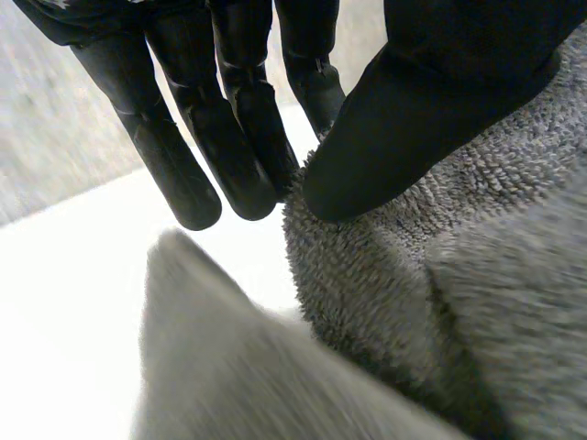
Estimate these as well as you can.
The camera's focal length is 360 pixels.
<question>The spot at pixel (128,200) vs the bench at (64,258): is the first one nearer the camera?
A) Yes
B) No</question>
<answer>B)</answer>
